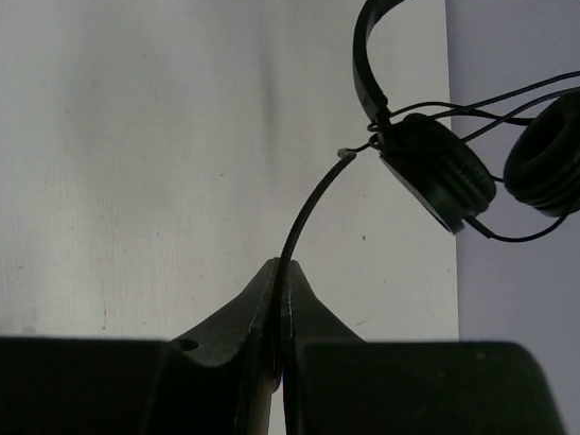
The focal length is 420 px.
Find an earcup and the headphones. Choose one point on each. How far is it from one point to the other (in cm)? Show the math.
Earcup: pixel (429, 159), depth ≈ 22.1 cm
Headphones: pixel (576, 151), depth ≈ 20.7 cm
Offset across the image ≈ 7.0 cm
Depth offset = 22.1 − 20.7 = 1.4 cm
Total distance = √(offset across the image² + depth offset²) = √(7.0² + 1.4²) = 7.1 cm
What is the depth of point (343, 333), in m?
0.085
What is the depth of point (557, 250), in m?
0.576
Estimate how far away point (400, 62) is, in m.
0.602
